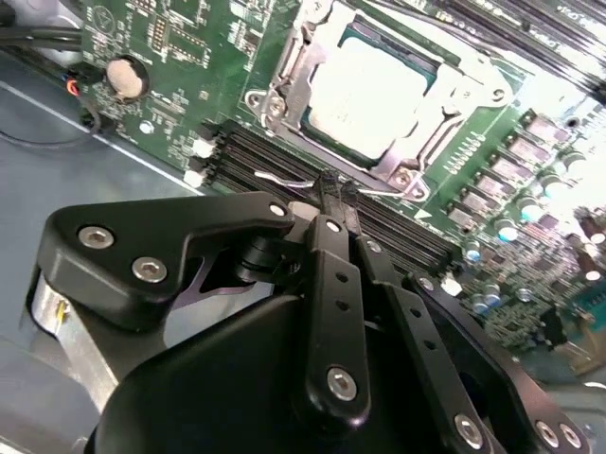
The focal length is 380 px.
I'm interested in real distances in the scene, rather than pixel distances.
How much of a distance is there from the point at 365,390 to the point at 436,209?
144 millimetres

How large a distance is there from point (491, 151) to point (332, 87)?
7.7 cm

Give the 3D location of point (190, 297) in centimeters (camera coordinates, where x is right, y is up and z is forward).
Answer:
(-2.8, -1.8, 9.5)

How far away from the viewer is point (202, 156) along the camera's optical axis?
0.626 feet

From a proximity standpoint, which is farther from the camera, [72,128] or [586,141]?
[72,128]

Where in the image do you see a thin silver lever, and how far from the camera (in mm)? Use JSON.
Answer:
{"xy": [297, 183], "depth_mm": 202}

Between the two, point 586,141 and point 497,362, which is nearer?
point 497,362

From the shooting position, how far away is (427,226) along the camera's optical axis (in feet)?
0.648

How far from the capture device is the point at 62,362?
7.6cm

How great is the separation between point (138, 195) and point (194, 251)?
0.130 m

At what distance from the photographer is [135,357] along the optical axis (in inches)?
2.56

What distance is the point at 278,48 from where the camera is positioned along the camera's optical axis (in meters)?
0.168

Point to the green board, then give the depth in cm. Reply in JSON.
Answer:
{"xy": [190, 57], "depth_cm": 18.2}

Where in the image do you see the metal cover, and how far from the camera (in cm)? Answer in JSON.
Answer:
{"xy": [285, 99], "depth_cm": 17.5}

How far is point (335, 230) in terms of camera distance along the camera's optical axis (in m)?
0.119

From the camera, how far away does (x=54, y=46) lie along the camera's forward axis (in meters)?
0.209

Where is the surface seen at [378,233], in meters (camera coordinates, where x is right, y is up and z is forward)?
(0.042, -0.004, 0.207)

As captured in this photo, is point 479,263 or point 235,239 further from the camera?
point 479,263

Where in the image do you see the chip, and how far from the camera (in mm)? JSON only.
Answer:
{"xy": [374, 90], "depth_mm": 159}

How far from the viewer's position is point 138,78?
0.190 m

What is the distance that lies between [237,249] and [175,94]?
4.97 inches
